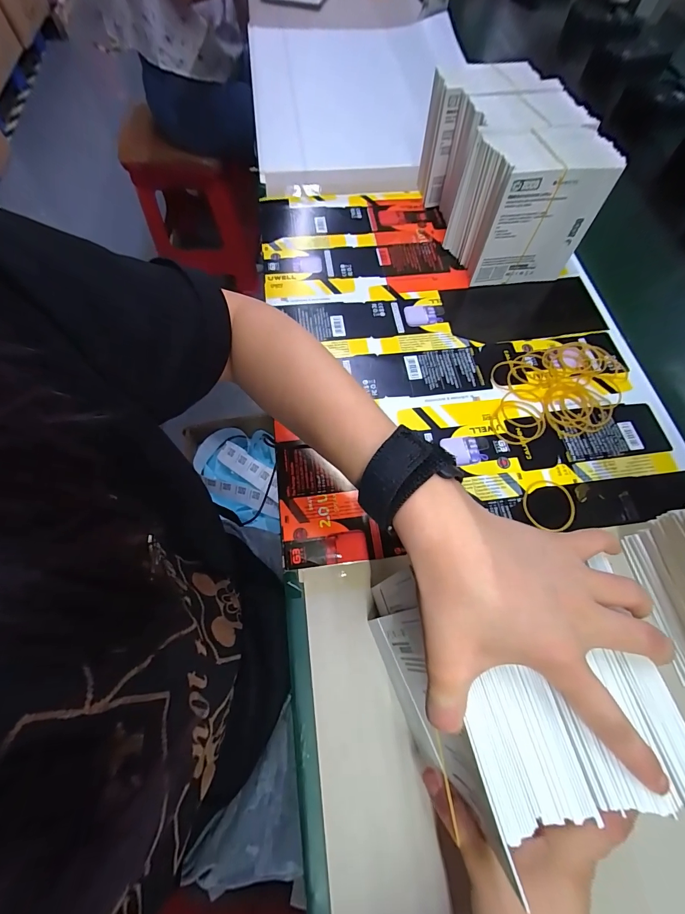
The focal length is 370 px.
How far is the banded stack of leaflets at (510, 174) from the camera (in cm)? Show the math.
Edge pixels: (521, 62), (521, 283)
Real size ≈ 26.2 cm
Size in the image = 283 - 62 = 221 px
Distance from the camera = focal length · real size / size in the image = 370 · 26.2 / 221 = 43.9 cm
